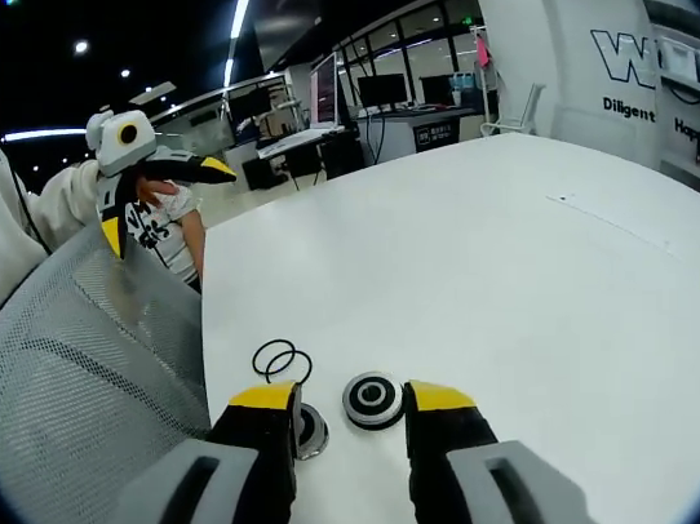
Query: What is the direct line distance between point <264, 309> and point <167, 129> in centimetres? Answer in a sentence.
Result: The 3D distance between point <264, 309> and point <167, 129> comes to 600.4 centimetres.
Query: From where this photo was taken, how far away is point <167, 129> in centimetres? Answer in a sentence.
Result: The depth of point <167, 129> is 420.1 centimetres.
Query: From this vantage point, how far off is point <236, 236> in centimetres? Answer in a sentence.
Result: From the viewpoint of this photo, point <236, 236> is 50.3 centimetres away.
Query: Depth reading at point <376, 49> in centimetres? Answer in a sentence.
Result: The distance between the lens and point <376, 49> is 379.5 centimetres.
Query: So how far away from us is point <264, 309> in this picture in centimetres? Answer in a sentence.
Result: The depth of point <264, 309> is 30.2 centimetres.
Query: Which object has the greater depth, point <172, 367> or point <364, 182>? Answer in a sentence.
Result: Comparing point <172, 367> with point <364, 182>, the object at greater depth is point <364, 182>.
